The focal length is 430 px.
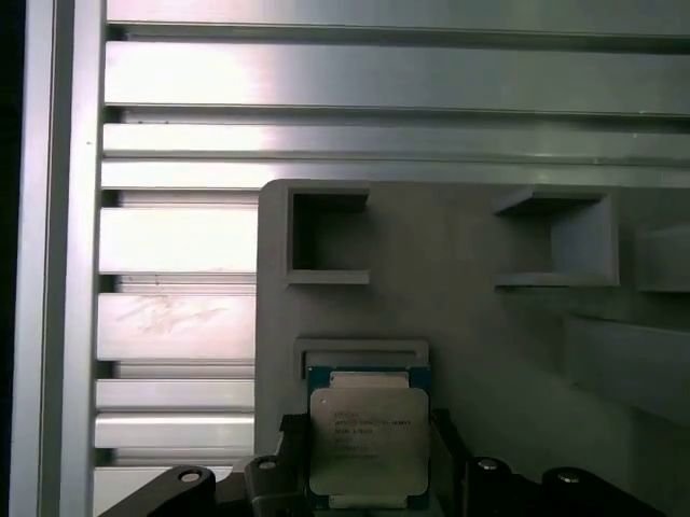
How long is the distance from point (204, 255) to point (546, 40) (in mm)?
198

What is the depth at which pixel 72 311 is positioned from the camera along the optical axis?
0.644 feet

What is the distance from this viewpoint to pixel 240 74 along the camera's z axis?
20.3 centimetres

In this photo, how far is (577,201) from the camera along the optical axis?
165 millimetres

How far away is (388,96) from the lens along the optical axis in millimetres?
205

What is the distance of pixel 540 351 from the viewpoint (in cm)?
19.5

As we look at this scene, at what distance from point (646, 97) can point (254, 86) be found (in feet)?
0.630

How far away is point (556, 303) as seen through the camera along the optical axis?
7.74 inches

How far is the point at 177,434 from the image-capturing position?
19.6cm

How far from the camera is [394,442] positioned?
0.150m

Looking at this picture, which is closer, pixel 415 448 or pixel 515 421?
pixel 415 448

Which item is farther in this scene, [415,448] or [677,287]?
[677,287]

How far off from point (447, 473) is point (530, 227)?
122mm

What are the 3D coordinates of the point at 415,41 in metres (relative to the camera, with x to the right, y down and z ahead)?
(0.036, -0.108, 0.208)

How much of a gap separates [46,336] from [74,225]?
0.053 meters

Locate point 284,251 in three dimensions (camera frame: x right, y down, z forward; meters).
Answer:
(-0.021, -0.004, 0.153)

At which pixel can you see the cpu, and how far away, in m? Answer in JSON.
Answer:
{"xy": [368, 435], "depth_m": 0.151}

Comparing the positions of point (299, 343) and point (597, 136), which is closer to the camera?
point (299, 343)
